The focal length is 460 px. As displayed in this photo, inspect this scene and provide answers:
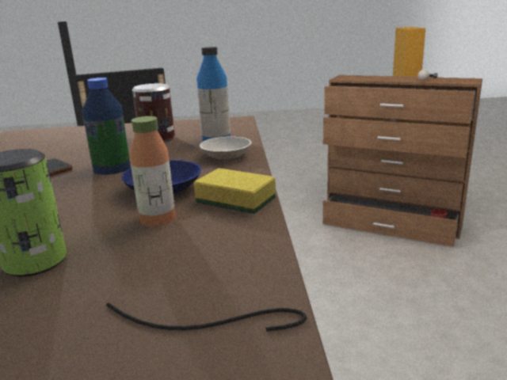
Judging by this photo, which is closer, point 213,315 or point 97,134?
point 213,315

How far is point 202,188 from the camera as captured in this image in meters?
0.63

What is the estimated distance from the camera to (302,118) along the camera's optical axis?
189.20 inches

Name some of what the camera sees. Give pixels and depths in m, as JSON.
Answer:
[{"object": "bowl", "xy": [226, 146], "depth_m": 0.865}]

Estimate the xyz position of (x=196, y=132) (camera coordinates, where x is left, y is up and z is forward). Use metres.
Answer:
(0.123, 0.125, 1.007)

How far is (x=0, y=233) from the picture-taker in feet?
1.52

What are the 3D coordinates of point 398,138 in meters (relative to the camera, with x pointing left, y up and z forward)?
(-0.653, 0.231, 2.092)

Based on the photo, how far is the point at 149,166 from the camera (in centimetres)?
55.3

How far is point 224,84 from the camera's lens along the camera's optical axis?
88.4cm

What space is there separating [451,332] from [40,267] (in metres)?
1.56

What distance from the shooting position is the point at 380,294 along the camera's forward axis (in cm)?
189.3

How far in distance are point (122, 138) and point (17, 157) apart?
0.31 m

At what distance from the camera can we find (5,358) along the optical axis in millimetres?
370

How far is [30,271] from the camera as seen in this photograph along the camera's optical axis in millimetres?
479

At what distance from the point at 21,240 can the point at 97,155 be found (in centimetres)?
31.8

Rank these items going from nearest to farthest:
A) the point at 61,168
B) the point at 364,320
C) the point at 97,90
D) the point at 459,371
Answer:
the point at 97,90
the point at 61,168
the point at 459,371
the point at 364,320

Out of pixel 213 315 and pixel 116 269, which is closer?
pixel 213 315

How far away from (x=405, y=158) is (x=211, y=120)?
159.0 cm
